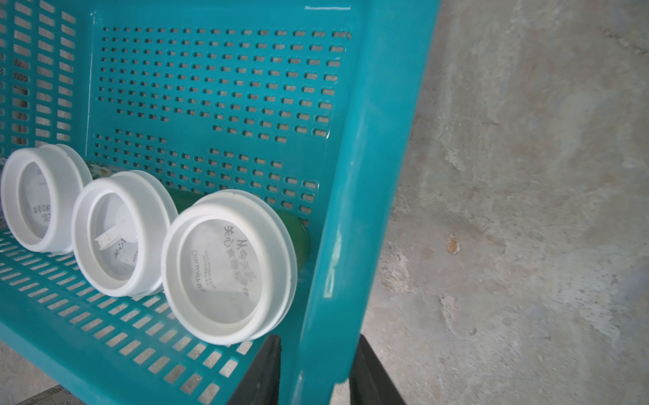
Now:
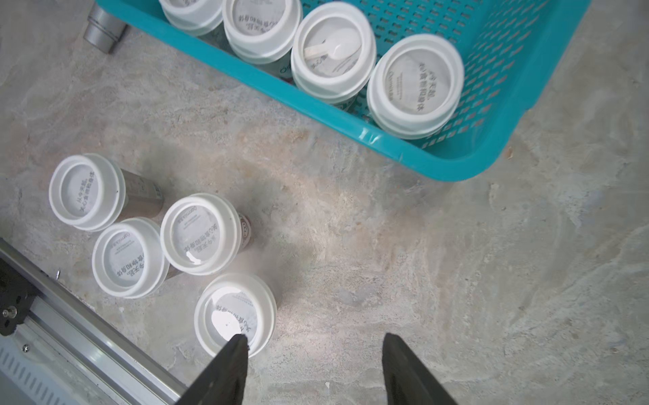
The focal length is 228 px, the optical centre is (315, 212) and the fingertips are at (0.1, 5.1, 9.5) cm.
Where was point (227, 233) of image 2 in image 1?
out of view
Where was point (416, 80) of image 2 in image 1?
[226, 259]
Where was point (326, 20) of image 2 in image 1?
[105, 197]
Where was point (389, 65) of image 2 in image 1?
[180, 245]
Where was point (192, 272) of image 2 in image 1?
out of view
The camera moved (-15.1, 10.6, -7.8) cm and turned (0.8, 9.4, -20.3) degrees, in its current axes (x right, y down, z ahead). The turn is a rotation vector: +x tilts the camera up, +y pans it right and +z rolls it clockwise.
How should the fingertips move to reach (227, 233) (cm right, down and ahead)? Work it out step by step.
Match in image 1: out of view, so can't triangulate
Estimated depth ~ 20.3 cm
Right of the camera = (x - centre x) * depth / focal length = (227 - 315) * 20.3 / 228 = -7.8 cm
Down from the camera = (y - centre y) * depth / focal length = (233 - 212) * 20.3 / 228 = 1.9 cm
Offset = (right, down, depth) - fingertips = (-7.8, 1.9, 20.3) - (0.1, 5.1, 9.5) = (-7.9, -3.2, 10.8) cm
Between the fingers? no
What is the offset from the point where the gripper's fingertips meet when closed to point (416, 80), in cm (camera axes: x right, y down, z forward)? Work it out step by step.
Match in image 1: (226, 259)
Lens distortion: small
Without the rotation = (226, 259) rotated by (-0.8, -9.4, 20.3) degrees = (167, 223)
Parallax in x = 167 - 416 = -249 px
Pixels from centre = 167 - 315 = -148 px
Depth = (focal length * move right - pixels from centre * move ahead) / parallax = (228 * (-15.1) - (-148) * (-7.8)) / (-249) = (-3442.8 - 1154.4) / (-249) = -4597.2 / (-249) = 18.5 cm
Right of the camera ~ 8.2 cm
Down from the camera ~ -10.1 cm
Offset = (right, down, depth) - fingertips = (8.2, -10.1, 18.5) - (0.1, 5.1, 9.5) = (8.1, -15.2, 9.0) cm
Between the fingers? no
